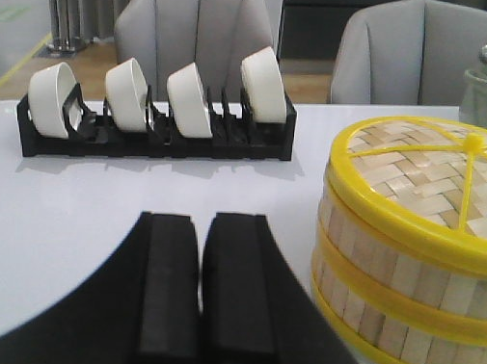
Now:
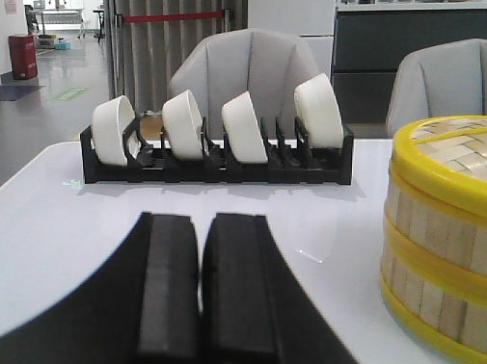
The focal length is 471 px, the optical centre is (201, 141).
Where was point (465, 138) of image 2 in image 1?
[396, 155]
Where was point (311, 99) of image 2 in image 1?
[256, 76]
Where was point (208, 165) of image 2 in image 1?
[153, 139]
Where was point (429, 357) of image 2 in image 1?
hidden
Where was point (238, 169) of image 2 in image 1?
[183, 145]
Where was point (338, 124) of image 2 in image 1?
[282, 101]
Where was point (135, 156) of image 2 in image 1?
[76, 127]
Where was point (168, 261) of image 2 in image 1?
on the gripper
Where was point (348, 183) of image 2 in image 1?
[289, 159]
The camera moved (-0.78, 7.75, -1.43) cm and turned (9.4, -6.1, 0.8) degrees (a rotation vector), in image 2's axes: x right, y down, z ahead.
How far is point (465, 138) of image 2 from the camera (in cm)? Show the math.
In image 1: (396, 155)
Lens distortion: small
Corrected for the turn = (396, 155) rotated by (-9.4, 6.1, -0.8) degrees = (463, 233)
Parallax in y = 233 - 138 = 95 px
Pixels from centre = 233 - 141 = 92 px
Depth = (focal length * move down - pixels from centre * move ahead) / parallax = (471 * 7.75 - 92 * (-1.43)) / 95 = (3650.25 - (-131.56)) / 95 = 3781.81 / 95 = 39.8 cm
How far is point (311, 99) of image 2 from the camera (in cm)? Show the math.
In image 1: (256, 76)
Lens distortion: small
Corrected for the turn = (256, 76) rotated by (-9.4, 6.1, -0.8) degrees = (307, 152)
Parallax in y = 152 - 99 = 53 px
Pixels from centre = 152 - 141 = 11 px
Depth = (focal length * move down - pixels from centre * move ahead) / parallax = (471 * 7.75 - 11 * (-1.43)) / 53 = (3650.25 - (-15.73)) / 53 = 3665.98 / 53 = 69.2 cm
